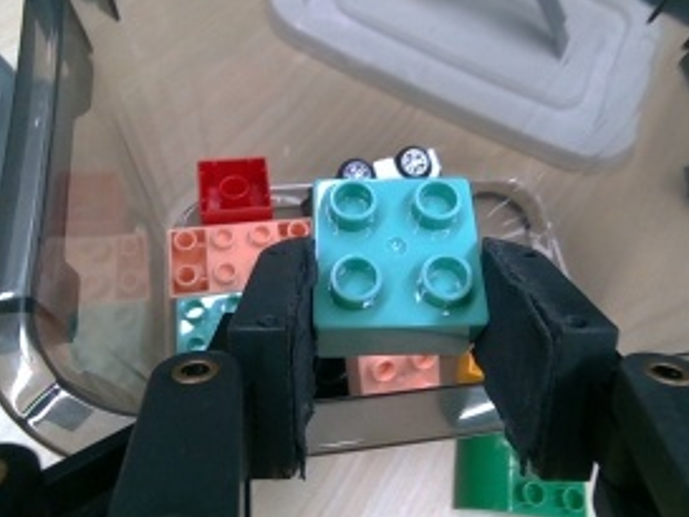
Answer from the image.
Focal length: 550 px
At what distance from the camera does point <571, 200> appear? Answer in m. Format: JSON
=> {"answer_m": 0.307}
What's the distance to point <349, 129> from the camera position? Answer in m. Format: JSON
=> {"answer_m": 0.309}
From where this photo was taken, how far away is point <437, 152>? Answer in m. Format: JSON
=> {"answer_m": 0.310}
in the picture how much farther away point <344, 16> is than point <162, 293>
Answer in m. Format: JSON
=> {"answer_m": 0.101}
